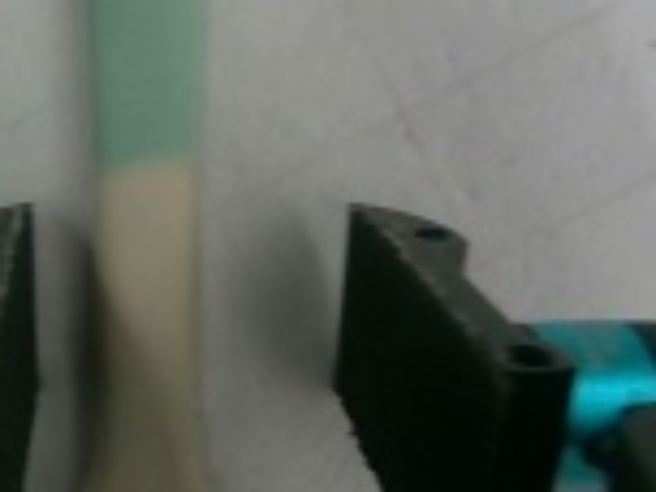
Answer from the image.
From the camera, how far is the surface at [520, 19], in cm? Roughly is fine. around 11 cm
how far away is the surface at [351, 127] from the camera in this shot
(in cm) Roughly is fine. around 11 cm
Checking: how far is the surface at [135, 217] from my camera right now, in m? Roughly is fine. around 0.10 m
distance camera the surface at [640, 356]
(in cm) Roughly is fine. around 8 cm
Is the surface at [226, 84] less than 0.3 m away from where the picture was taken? yes
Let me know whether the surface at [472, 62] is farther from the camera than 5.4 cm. yes
